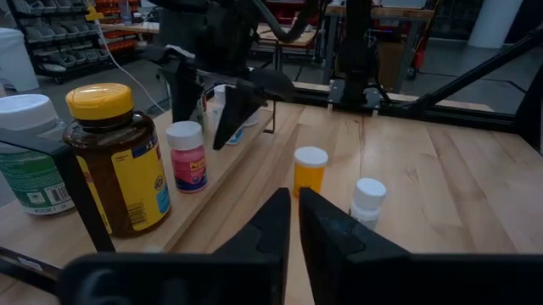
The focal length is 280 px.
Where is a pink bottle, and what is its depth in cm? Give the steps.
Position in the image: (187, 157)
Endpoints: (183, 121), (191, 192)
Apparent span = √((191 − 183)² + (192 − 121)²) = 71 px
True span ≈ 8.3 cm
Depth = focal length × true span ÷ apparent span = 280 × 8.3 ÷ 71 = 32.7 cm
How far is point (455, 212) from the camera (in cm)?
38.1
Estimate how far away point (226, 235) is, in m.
0.33
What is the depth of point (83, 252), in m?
0.25
